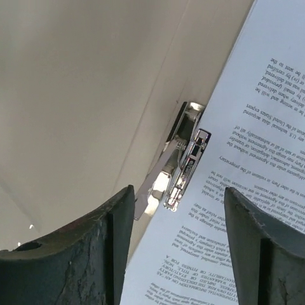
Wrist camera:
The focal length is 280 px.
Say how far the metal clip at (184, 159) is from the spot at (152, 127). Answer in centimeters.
3.5 centimeters.
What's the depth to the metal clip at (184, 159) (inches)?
8.4 inches.
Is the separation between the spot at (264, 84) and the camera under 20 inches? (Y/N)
Y.
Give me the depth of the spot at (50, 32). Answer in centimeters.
20.6 centimeters.
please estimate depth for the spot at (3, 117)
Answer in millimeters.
228 millimeters.
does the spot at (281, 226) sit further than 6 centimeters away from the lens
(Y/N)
Y.
